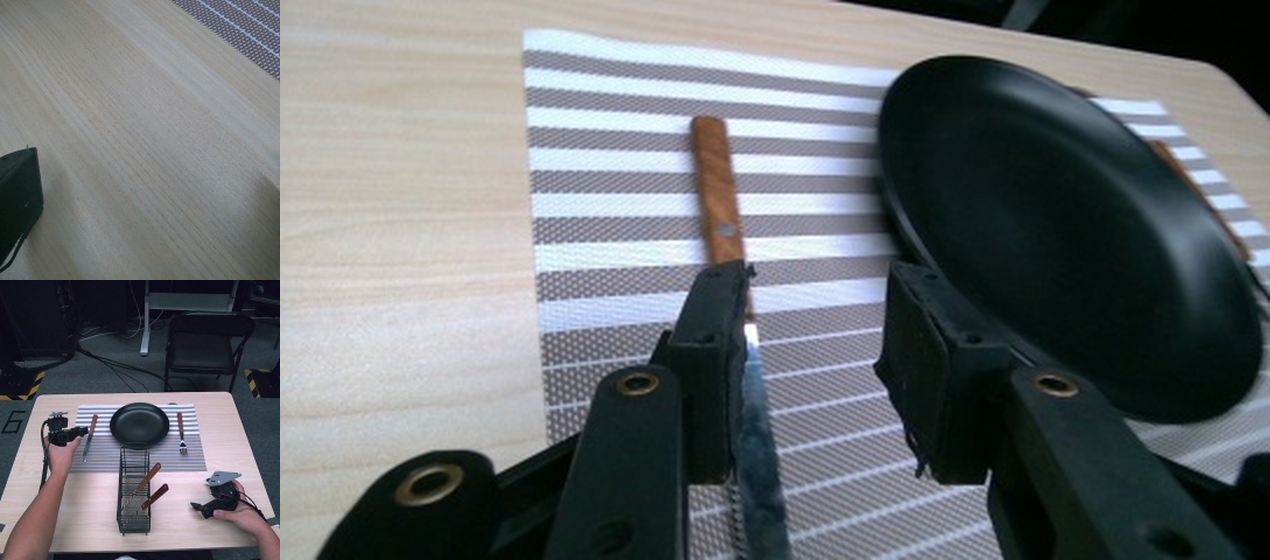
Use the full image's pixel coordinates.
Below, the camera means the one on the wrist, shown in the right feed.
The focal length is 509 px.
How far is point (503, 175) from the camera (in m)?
0.185
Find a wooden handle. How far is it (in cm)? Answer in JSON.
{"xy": [716, 192], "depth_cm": 20.8}
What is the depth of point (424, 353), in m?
0.148
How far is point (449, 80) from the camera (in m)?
0.199
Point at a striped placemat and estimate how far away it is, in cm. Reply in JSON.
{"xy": [596, 128], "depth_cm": 20.9}
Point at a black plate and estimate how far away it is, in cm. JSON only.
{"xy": [1061, 221], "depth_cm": 26.5}
